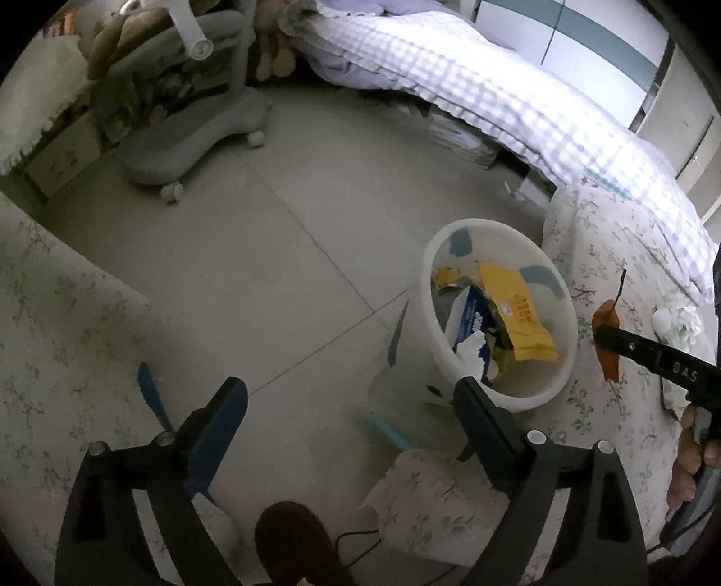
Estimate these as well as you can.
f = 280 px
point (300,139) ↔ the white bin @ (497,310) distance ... 732 millimetres
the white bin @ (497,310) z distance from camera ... 216 millimetres
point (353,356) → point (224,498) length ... 317 millimetres
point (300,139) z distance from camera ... 693 millimetres
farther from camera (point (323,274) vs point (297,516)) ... point (323,274)
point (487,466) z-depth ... 70 millimetres
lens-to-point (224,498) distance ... 314 millimetres
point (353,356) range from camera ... 438 millimetres
